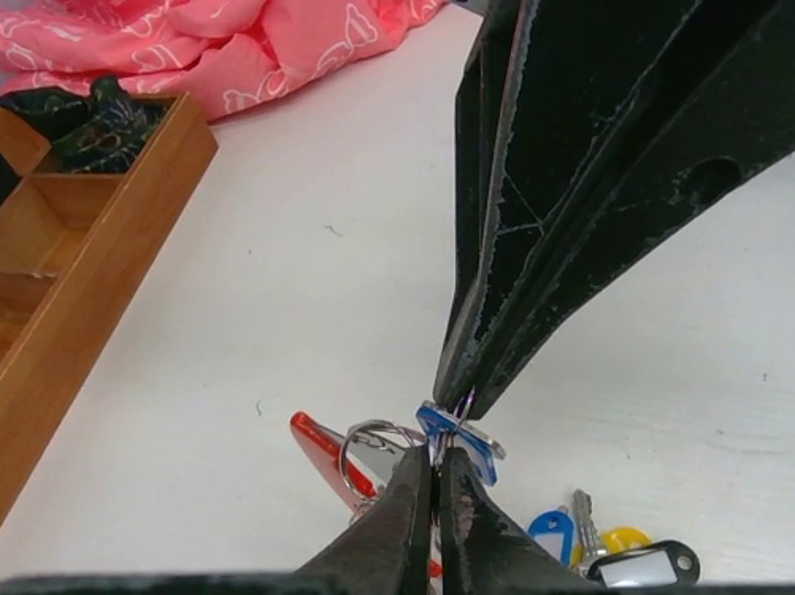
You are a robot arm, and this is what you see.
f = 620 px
* **fingertips nearer the blue-tagged key at column 551, row 530 or the brown wooden compartment tray at column 61, row 313:** blue-tagged key
